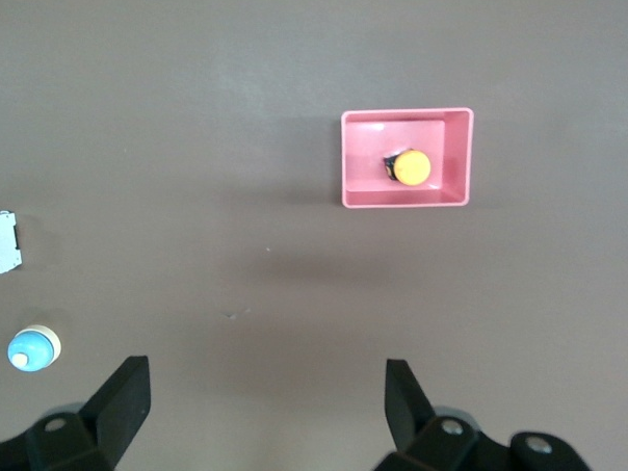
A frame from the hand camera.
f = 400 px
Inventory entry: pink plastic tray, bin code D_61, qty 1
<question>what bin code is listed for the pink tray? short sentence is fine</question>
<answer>The bin code listed is D_61.</answer>
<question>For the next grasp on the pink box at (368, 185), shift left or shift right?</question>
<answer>right</answer>
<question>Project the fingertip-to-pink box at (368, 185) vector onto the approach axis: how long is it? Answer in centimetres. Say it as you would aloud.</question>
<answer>thirty-seven centimetres</answer>
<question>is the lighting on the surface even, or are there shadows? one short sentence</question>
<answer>It's uneven, with soft shadows and darker patches across the grey surface.</answer>
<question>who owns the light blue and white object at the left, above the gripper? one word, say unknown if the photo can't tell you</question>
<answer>Unknown</answer>
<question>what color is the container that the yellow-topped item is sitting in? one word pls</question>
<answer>Pink</answer>
